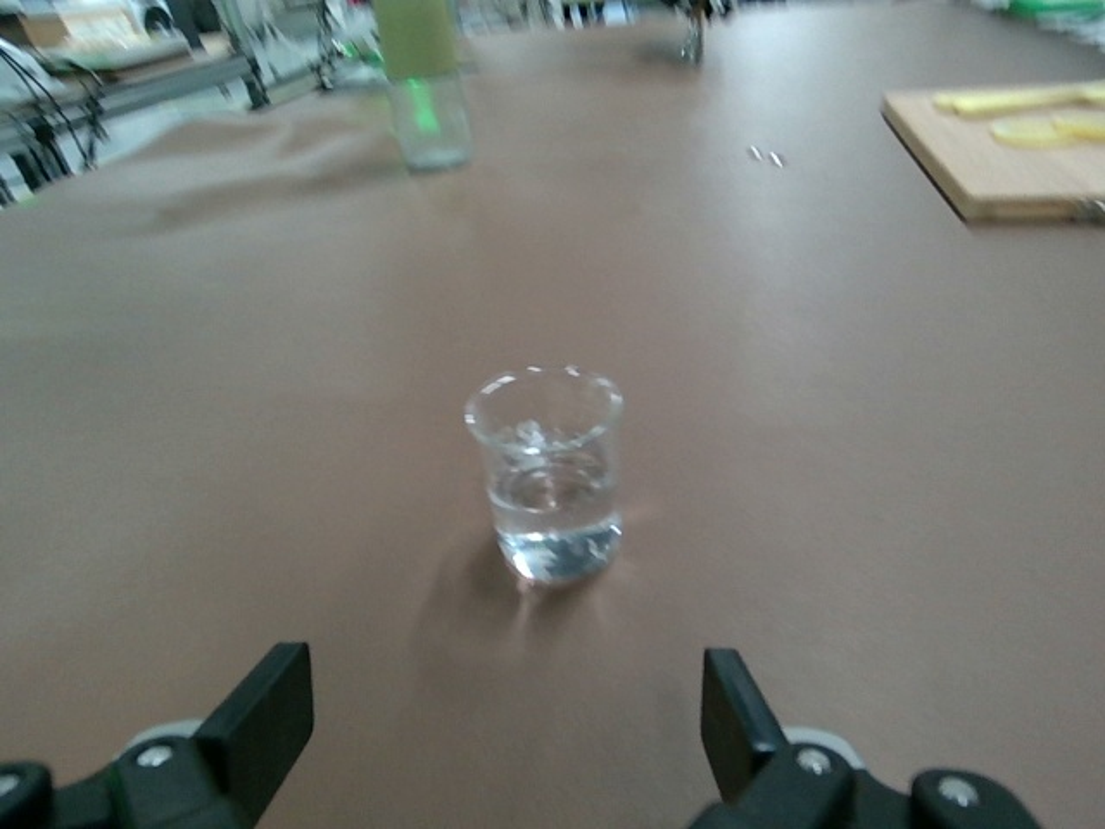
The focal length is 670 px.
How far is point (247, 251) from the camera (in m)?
0.525
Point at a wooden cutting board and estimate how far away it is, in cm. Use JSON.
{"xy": [995, 182], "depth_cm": 46.3}
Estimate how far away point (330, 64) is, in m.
1.117
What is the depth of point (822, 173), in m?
0.560
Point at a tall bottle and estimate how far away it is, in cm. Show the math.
Position in the image: (416, 30)
Endpoints: (388, 88), (458, 76)
Apparent size = √((458 - 388)² + (88 - 76)²) = 71 px
True size ≈ 6.7 cm
Distance from the camera = focal length · true size / apparent size = 670 · 6.7 / 71 = 63.2 cm
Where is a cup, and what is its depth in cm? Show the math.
Position in the image: (555, 475)
Endpoints: (486, 475), (617, 475)
Apparent size = 617 - 486 = 131 px
True size ≈ 4.5 cm
Distance from the camera = focal length · true size / apparent size = 670 · 4.5 / 131 = 23.0 cm
